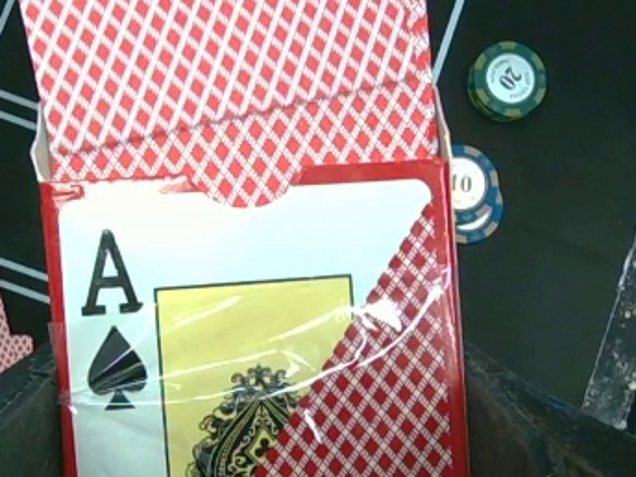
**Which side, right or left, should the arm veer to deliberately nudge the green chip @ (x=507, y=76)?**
right

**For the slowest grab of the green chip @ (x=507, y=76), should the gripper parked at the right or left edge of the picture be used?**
left

